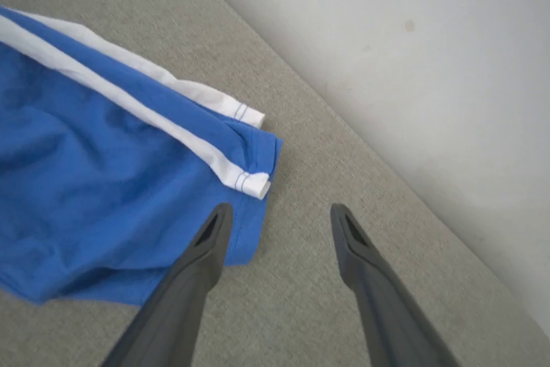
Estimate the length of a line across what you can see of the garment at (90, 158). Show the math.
Physical size ≈ 17.6 cm
Opposite edges: (48, 299), (123, 49)
Apparent size = √((123 − 48)² + (299 − 49)²) = 261 px
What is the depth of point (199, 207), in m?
0.18
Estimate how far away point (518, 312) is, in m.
0.26
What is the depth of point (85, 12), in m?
0.20
